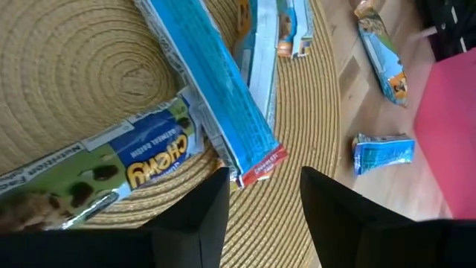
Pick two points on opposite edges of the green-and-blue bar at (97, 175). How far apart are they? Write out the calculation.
Real span ≈ 3.0 cm
Endpoints: (82, 141), (110, 204)
Span in pixels = √((110 − 82)² + (204 − 141)²) = 69 px
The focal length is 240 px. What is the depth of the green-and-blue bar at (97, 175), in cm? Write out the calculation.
Depth = focal length × real span / span in pixels = 240 × 3.0 / 69 = 10.4 cm
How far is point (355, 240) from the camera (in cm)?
6.1
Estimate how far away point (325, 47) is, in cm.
22.8
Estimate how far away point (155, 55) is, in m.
0.141
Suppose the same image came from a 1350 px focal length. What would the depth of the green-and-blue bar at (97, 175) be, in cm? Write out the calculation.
Depth = focal length × real span / span in pixels = 1350 × 3.0 / 69 = 58.7 cm
